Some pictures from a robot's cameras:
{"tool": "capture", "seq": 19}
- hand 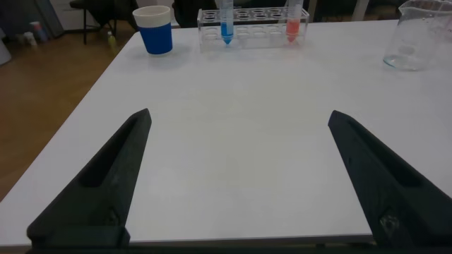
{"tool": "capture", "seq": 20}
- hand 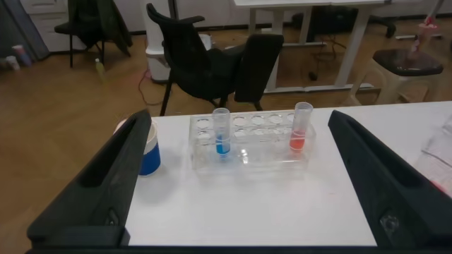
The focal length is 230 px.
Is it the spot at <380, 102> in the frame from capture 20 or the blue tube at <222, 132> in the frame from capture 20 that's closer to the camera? The blue tube at <222, 132> in the frame from capture 20.
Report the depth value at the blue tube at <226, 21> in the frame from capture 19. 0.476 metres.
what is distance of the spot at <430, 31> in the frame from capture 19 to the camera 0.376 metres.
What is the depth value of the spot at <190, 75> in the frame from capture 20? 1.128 metres.
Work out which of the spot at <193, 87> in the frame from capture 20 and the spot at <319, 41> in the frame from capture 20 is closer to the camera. The spot at <193, 87> in the frame from capture 20.
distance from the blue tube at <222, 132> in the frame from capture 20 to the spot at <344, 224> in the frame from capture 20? 0.247 metres.
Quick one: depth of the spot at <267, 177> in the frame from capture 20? 0.434 metres.
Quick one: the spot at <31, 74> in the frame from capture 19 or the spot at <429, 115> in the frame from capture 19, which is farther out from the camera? The spot at <31, 74> in the frame from capture 19.
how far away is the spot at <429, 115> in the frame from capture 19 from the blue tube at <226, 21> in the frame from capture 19 0.389 metres.
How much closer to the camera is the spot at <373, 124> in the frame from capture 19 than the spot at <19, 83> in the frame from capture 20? 1.855 metres.
